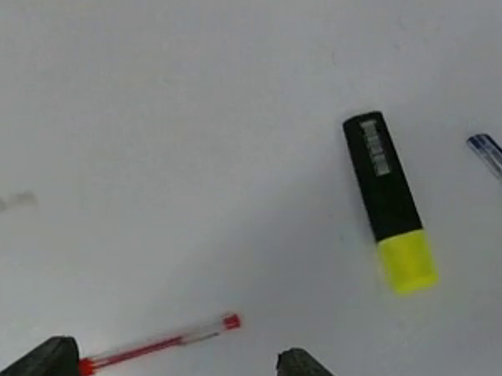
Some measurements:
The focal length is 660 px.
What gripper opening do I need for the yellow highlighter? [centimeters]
2.6 centimeters.
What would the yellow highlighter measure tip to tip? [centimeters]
10.4 centimeters.
